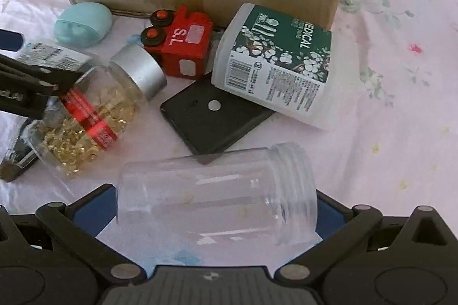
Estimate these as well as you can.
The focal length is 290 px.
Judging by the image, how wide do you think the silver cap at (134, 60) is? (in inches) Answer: Around 0.8 inches across.
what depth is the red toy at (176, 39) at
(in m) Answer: About 0.191 metres.
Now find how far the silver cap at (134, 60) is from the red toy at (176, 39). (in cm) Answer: It's about 3.7 centimetres.
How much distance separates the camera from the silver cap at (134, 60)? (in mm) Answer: Somewhere near 169 millimetres.
